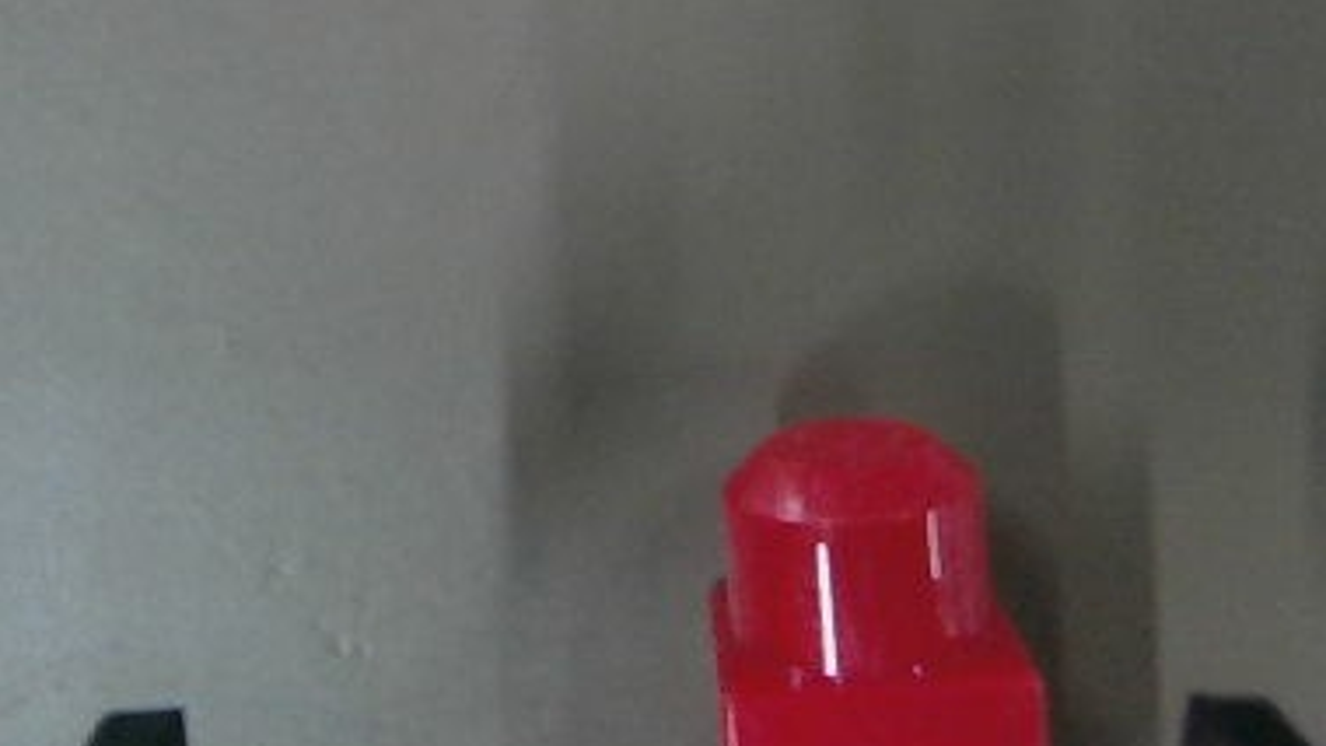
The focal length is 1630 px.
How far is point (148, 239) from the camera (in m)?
0.187
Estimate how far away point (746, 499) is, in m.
0.166
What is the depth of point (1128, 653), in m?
0.186
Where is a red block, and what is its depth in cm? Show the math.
Location: (879, 681)
Endpoints: (727, 719), (1042, 701)
Apparent size = √((1042 − 727)² + (719 − 701)²) = 316 px
Real size ≈ 3.0 cm
Distance = focal length × real size / apparent size = 1630 × 3.0 / 316 = 15.5 cm
